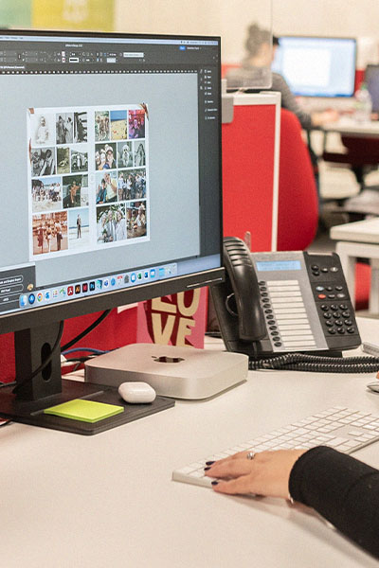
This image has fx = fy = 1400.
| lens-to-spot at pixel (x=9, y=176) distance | 1.86 metres. |
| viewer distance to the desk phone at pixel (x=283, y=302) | 2.33 metres. |
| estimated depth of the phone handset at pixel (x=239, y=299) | 2.25 metres. |
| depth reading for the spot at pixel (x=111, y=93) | 1.98 metres. |
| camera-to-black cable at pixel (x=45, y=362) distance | 2.01 metres. |
